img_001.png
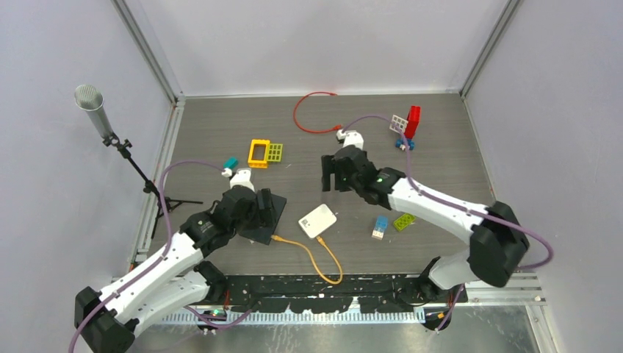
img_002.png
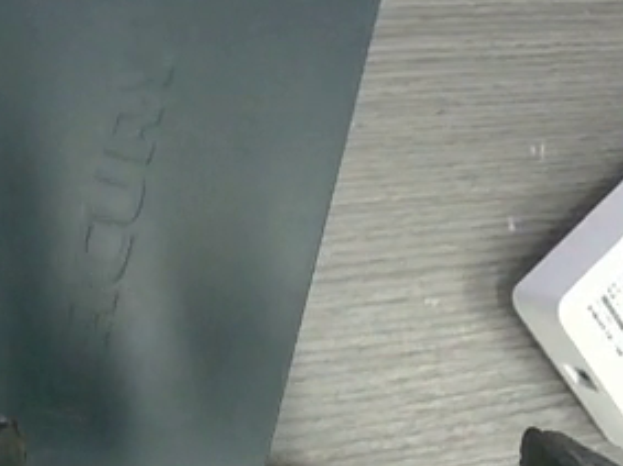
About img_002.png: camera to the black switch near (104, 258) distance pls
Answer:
21.5 centimeters.
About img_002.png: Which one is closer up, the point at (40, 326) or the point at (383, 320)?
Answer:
The point at (40, 326).
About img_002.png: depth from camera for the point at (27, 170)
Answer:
21.0 centimeters.
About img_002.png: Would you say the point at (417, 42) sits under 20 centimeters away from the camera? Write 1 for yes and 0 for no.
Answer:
0
